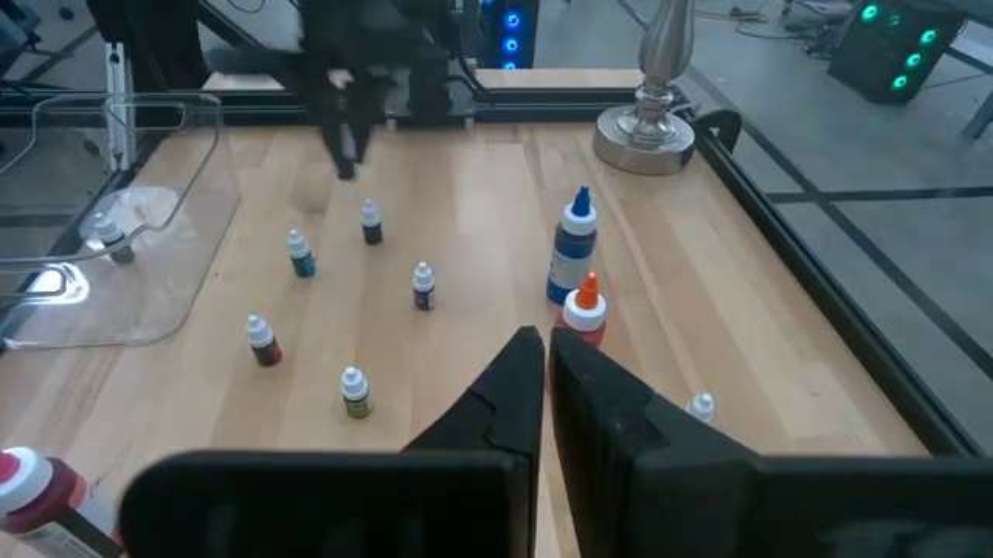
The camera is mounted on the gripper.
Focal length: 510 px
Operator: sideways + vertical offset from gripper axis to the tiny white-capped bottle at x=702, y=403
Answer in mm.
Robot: 131 millimeters to the right; 148 millimeters down
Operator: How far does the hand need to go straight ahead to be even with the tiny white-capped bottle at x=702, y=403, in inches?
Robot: ~7.8 inches
